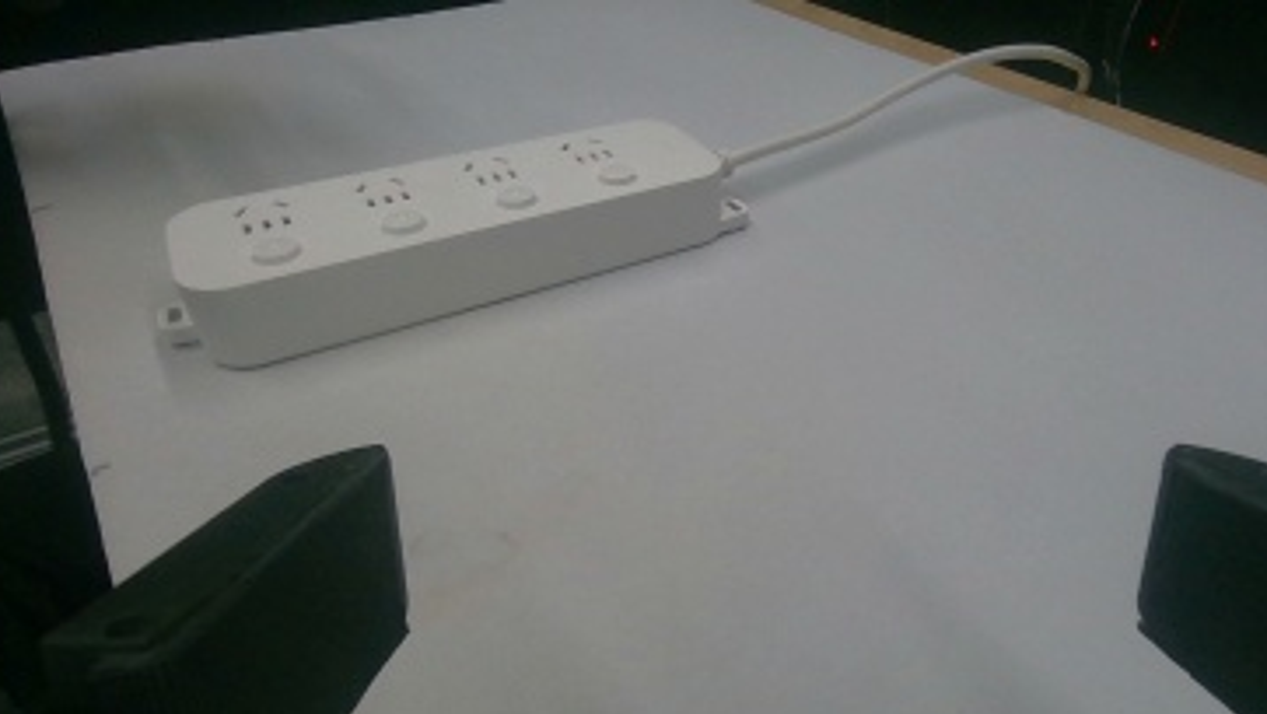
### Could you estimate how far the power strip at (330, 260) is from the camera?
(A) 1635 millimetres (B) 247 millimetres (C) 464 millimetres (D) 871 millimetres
B

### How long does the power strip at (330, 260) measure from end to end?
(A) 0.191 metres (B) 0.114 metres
A

